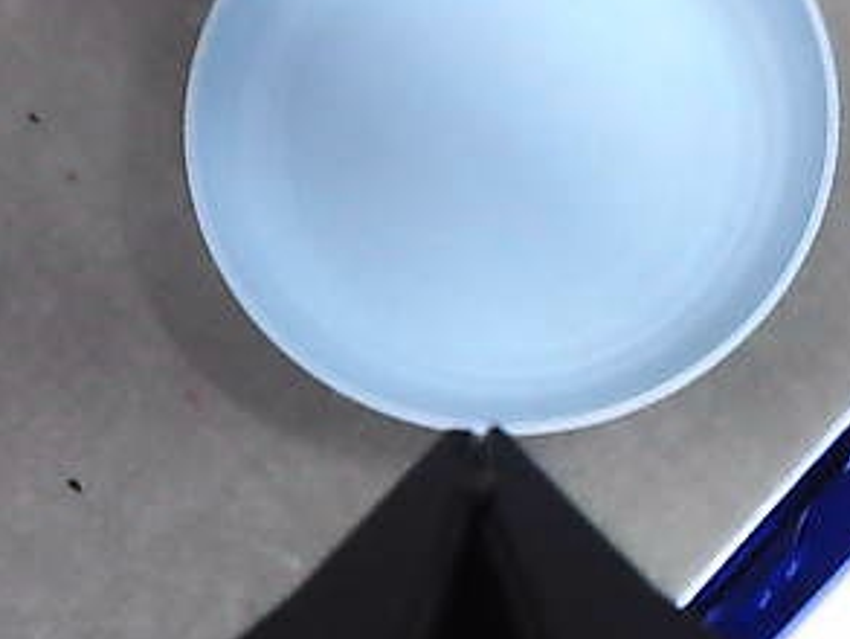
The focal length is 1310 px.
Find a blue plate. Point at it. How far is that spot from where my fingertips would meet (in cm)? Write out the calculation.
Where the fingertips would meet: at (484, 521), depth ≈ 12.3 cm
Blue plate: at (514, 88), depth ≈ 41.7 cm
Forward = object depth - fingertip depth = 41.7 - 12.3 = 29.4 cm
Right of the fingertips ≈ 1.2 cm
Down from the fingertips ≈ -6.7 cm
Distance = sqrt(forward^2 + right^2 + down^2) = sqrt(29.4^2 + 1.2^2 + (-6.7)^2) = 30.2 cm
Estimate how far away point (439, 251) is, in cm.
40.4
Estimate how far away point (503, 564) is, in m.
0.101
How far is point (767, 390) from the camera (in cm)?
38.9
